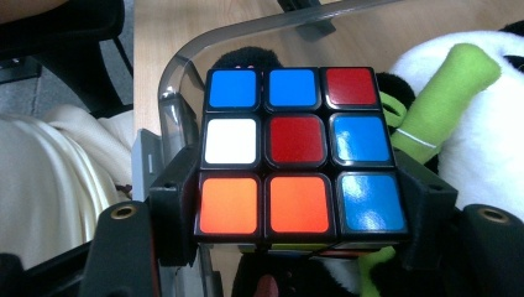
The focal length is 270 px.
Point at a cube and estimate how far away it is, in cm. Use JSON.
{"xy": [298, 154], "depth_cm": 7.6}
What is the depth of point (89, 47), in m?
0.42
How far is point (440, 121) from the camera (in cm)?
10.7
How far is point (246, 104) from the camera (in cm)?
8.1
